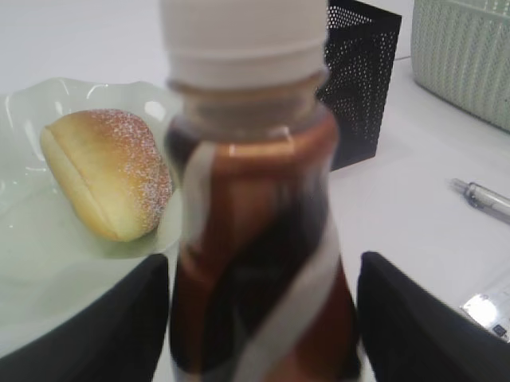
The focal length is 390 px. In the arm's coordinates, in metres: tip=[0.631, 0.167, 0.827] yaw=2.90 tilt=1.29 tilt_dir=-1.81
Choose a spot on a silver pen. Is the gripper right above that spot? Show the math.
Silver pen: pixel (482, 198)
Going straight down, the gripper lands: below the image
Offset right in the image ≈ 0.145 m
Offset up in the image ≈ 0.122 m
Image right, in the arm's axes = (cos(yaw), sin(yaw)) = (cos(2.90), sin(2.90)) = (-0.971, 0.239)
Image up, in the arm's axes = (-sin(yaw), cos(yaw)) = (-0.239, -0.971)
Move = offset right × image right + offset up × image up = 0.145 × (-0.971, 0.239) + 0.122 × (-0.239, -0.971) = (-0.170, -0.084) m
New position = tip + move = (0.631, 0.167) + (-0.170, -0.084) = (0.461, 0.083) m
Distance to move = √((-0.170)² + (-0.084)²) = 0.190 m
Lined up (within 0.02 m)? 0.190 ≥ 0.02, so no
